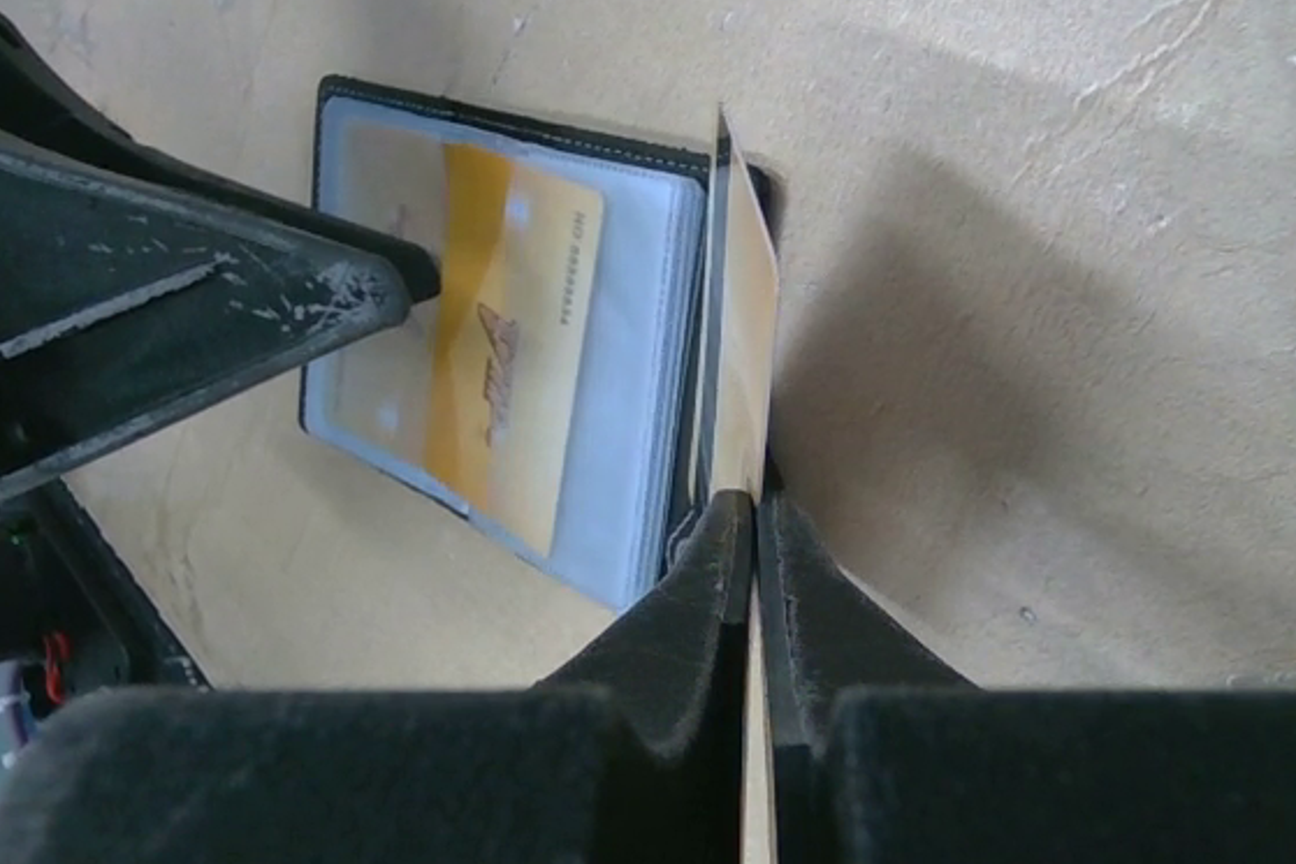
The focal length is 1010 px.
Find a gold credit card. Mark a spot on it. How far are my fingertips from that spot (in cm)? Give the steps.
Where the fingertips would meet: pixel (754, 509), depth ~ 15.0 cm
Gold credit card: pixel (455, 387), depth ~ 24.9 cm
Ahead = object depth - fingertip depth = 24.9 - 15.0 = 9.9 cm
Right of the fingertips ~ -7.5 cm
Down from the fingertips ~ -2.0 cm
Distance = sqrt(ahead**2 + right**2 + down**2) = sqrt(9.9**2 + (-7.5)**2 + (-2.0)**2) = 12.6 cm
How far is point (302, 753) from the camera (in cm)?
3.3
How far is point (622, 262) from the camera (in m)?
0.210
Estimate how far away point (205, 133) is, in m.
0.334
